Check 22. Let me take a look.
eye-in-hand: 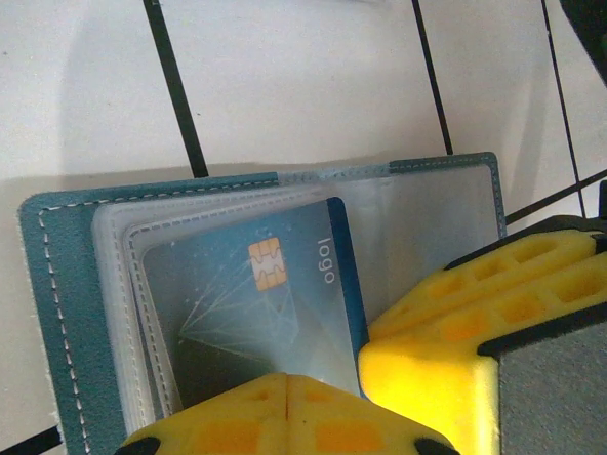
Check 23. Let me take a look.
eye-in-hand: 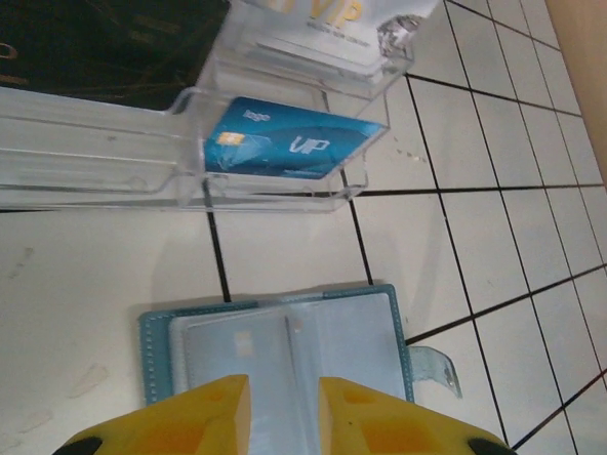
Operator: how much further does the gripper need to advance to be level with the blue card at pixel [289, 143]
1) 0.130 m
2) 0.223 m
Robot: 1) 0.130 m
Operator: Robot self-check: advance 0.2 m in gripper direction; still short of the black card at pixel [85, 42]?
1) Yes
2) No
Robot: 2) No
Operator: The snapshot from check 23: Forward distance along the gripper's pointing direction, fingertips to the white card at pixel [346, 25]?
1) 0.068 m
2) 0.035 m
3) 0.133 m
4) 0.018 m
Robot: 3) 0.133 m
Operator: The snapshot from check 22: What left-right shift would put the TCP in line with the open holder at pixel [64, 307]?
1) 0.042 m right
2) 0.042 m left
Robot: 2) 0.042 m left
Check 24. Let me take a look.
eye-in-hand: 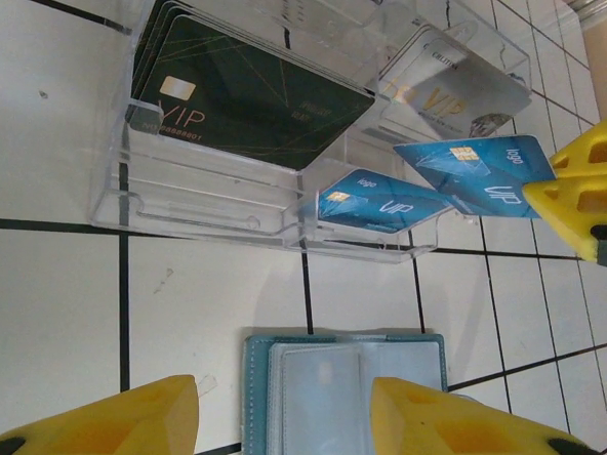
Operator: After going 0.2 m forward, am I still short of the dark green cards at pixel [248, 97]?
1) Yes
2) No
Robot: 2) No
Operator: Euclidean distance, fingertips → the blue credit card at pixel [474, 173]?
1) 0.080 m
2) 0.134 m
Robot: 2) 0.134 m
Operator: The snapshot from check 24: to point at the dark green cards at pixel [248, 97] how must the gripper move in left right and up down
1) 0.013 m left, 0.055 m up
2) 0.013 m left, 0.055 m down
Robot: 1) 0.013 m left, 0.055 m up
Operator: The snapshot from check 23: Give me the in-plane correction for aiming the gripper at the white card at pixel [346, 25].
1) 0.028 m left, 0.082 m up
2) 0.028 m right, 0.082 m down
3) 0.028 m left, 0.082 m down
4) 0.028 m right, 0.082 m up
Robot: 4) 0.028 m right, 0.082 m up
